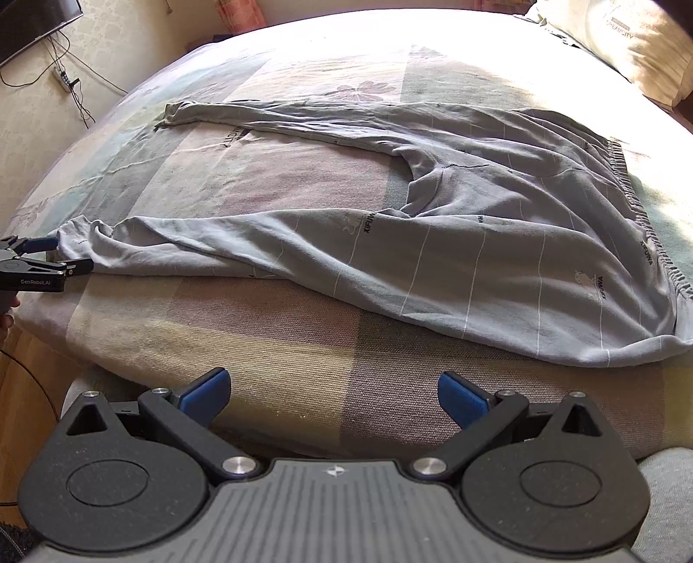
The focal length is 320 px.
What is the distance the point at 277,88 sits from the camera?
498 millimetres

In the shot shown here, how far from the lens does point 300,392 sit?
0.206m

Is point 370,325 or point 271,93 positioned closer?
point 370,325

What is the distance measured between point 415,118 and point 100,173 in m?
0.616

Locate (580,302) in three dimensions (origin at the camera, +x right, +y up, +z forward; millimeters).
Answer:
(174, -4, 180)

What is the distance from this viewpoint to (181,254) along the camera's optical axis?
279 millimetres

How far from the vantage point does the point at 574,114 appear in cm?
31.7

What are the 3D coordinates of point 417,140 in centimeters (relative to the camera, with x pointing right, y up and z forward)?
(8.6, 16.3, 30.0)

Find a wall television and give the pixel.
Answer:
(30,21)

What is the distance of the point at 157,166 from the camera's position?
422 mm

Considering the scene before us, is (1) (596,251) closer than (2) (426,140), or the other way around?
(1) (596,251)

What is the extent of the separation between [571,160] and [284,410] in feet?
1.076

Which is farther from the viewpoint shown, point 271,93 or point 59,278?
point 271,93

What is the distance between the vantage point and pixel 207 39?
1877 mm

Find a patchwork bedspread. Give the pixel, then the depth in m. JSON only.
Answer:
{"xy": [302, 346], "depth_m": 0.221}

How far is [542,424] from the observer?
0.243 ft

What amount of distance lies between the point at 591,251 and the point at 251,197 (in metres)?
0.321

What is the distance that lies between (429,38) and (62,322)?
915 mm

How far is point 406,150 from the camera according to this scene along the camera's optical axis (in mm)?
286

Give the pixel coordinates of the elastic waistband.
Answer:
(624,186)
